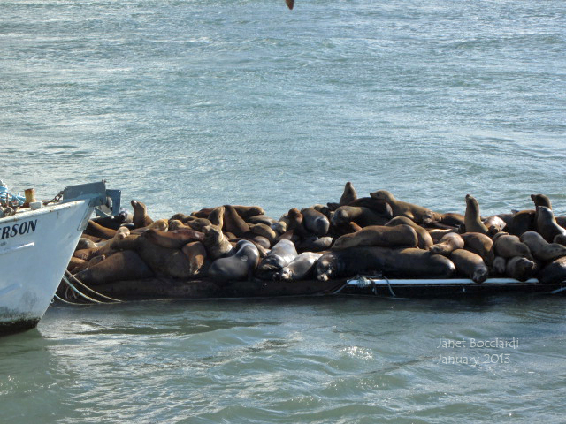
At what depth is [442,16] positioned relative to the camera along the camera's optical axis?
6656cm

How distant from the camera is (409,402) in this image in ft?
46.9

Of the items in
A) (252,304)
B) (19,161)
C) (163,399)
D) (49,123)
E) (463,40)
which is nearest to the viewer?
(163,399)

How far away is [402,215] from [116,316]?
15.8 ft

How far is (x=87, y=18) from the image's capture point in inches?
2655

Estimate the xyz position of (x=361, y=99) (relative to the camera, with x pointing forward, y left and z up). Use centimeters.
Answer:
(4331, -209, 301)

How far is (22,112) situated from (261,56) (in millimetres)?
12314

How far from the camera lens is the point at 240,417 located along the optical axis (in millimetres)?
13859

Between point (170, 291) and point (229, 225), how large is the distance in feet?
7.52

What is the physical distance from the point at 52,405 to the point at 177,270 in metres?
4.70

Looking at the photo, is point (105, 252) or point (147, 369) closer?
point (147, 369)

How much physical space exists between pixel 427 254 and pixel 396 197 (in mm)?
10409

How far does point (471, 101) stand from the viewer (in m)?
42.9

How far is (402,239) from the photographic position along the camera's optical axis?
63.2ft

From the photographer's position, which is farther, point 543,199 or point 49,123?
point 49,123

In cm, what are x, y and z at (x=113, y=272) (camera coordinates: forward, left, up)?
(1877, 196, -70)

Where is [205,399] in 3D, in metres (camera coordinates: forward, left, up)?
(14.40, 0.69, -1.67)

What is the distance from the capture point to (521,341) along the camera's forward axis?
1662 cm

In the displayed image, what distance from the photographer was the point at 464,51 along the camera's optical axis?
54062 mm

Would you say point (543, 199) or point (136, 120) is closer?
point (543, 199)

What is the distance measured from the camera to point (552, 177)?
31203mm

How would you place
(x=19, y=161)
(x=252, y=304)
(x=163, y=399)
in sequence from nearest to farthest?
(x=163, y=399), (x=252, y=304), (x=19, y=161)

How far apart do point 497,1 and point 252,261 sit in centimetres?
5616
